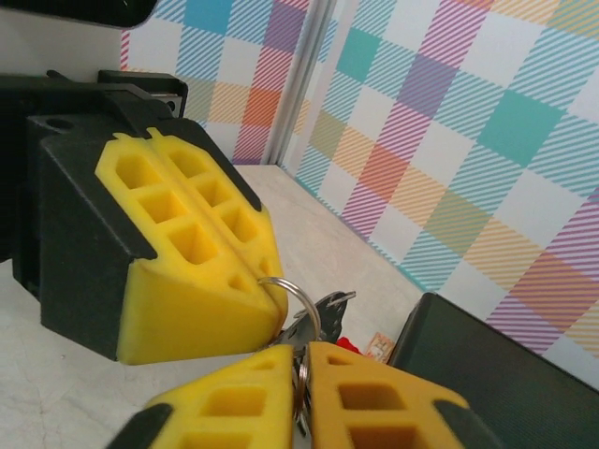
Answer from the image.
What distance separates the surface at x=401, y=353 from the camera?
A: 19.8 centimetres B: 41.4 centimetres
B: 41.4 centimetres
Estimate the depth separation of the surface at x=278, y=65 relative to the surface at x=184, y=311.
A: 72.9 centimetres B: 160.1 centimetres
A: 72.9 centimetres
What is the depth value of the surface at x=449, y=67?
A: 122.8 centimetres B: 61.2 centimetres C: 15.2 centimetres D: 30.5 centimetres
B: 61.2 centimetres
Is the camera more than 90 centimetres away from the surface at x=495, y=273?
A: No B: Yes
A: No
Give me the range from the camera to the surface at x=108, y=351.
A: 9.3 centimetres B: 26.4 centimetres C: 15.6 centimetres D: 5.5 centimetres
A: 9.3 centimetres
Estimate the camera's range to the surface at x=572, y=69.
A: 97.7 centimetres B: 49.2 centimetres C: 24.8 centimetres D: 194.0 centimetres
B: 49.2 centimetres
